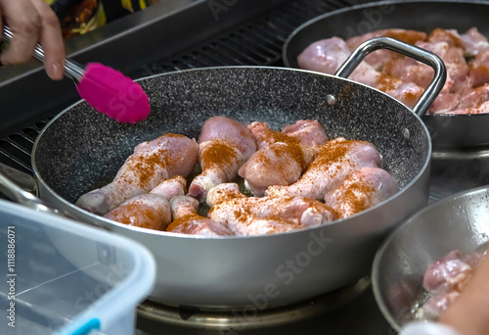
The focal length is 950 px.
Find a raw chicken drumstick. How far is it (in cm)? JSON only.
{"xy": [264, 212], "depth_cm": 91.1}
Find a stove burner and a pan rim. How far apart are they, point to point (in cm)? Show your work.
Stove burner: at (248, 312), depth ≈ 86.4 cm
Pan rim: at (234, 236), depth ≈ 79.1 cm
Offset in the image plane ≈ 7.6 cm
Depth offset = 86.4 - 79.1 = 7.3 cm
Total distance = √(offset in the image plane² + depth offset²) = √(7.6² + 7.3²) = 10.5 cm
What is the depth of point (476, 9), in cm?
140.7
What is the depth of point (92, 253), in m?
0.77
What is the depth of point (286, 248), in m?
0.79
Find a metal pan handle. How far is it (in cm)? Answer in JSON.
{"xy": [406, 52], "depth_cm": 104.4}
